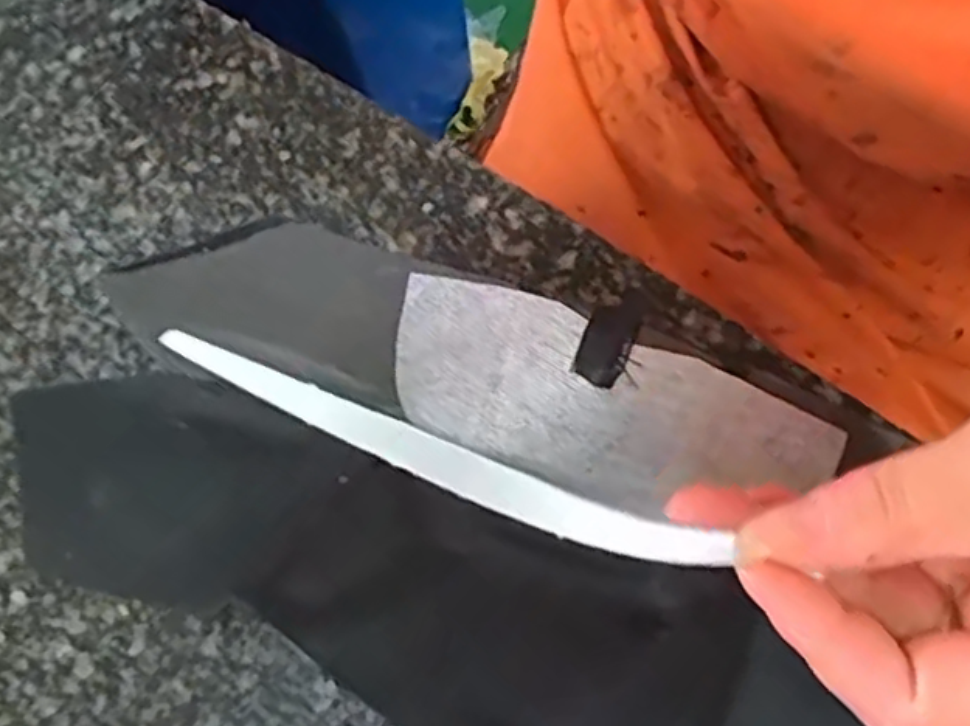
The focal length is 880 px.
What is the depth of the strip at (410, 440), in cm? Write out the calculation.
Edge pixels: (165, 347), (733, 558)
Actual size ≈ 17.0 cm
Size in the image = √((733 - 165)² + (558 - 347)²) = 606 px
Depth = focal length × actual size / size in the image = 880 × 17.0 / 606 = 24.7 cm
